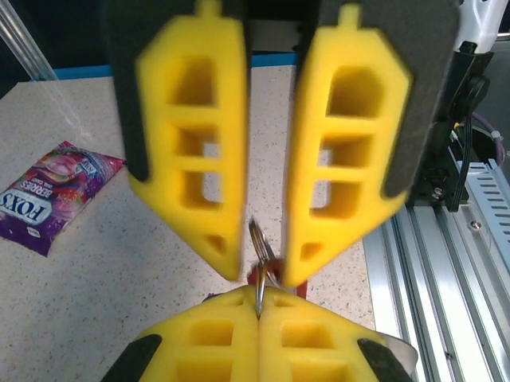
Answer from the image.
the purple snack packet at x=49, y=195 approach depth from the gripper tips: 28.7 centimetres
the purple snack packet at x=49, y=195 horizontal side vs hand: left
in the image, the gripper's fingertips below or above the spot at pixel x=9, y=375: above
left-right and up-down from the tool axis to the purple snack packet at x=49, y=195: left: 27.8 centimetres, then down: 11.8 centimetres
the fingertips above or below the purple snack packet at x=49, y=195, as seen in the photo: below
